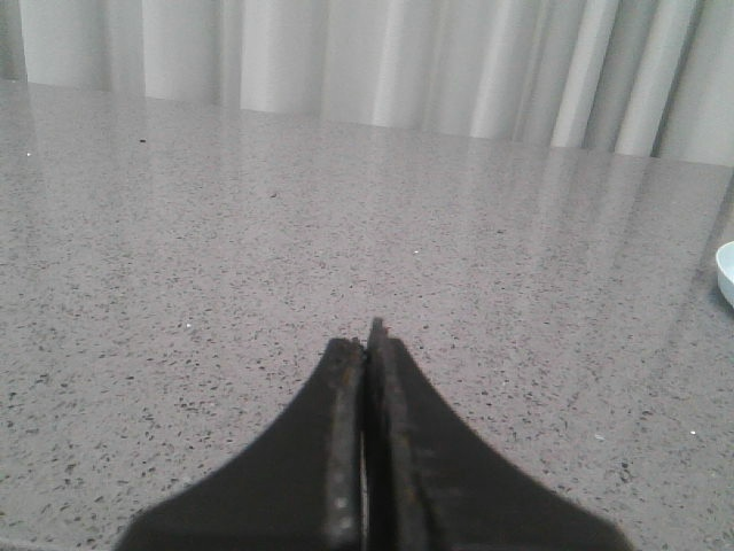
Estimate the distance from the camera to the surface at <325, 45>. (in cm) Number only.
73.8
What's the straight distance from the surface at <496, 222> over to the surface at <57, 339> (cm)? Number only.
32.1
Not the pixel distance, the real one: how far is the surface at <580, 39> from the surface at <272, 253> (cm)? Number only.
54.1
